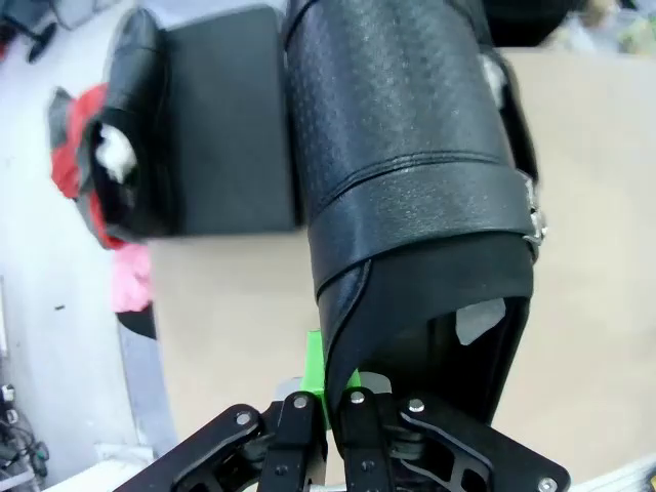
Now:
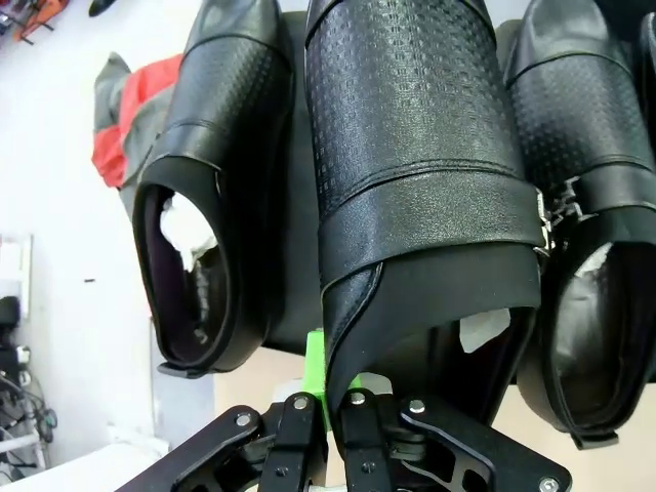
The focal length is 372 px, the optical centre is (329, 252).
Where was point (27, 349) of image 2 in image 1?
[10, 386]
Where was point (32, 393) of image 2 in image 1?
[21, 428]
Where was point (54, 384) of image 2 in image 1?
[40, 416]
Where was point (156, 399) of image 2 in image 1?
[135, 408]
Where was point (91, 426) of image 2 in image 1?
[80, 449]
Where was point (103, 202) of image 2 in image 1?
[63, 232]
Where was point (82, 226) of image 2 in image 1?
[46, 258]
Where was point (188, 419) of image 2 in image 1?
[166, 421]
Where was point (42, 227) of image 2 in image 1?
[10, 266]
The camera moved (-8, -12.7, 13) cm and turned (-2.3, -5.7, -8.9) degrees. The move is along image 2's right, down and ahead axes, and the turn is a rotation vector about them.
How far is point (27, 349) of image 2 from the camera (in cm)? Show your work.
Same point in image 1: (10, 386)
Lens distortion: too large to triangulate
Depth ≈ 170.2 cm
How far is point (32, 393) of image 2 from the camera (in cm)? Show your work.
Same point in image 1: (21, 428)
Lens distortion: too large to triangulate
Depth ≈ 166.9 cm
